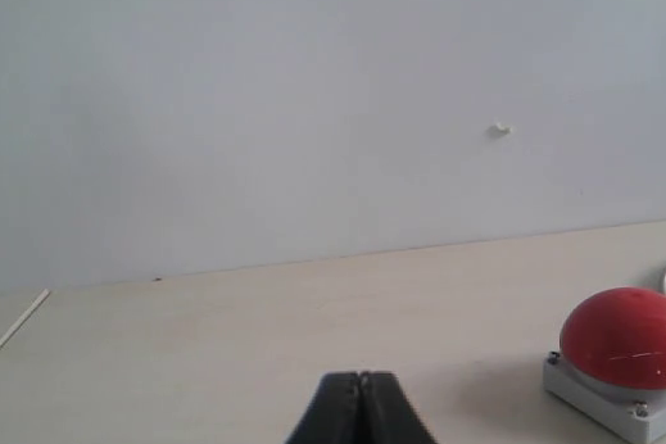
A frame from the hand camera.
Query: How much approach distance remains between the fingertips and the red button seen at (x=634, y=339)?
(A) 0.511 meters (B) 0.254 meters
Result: (B) 0.254 meters
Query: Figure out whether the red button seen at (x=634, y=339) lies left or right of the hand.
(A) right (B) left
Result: (A) right
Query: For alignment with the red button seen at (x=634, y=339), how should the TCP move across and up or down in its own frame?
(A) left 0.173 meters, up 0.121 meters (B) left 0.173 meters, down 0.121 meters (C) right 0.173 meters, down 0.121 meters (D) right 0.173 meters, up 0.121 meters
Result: (C) right 0.173 meters, down 0.121 meters
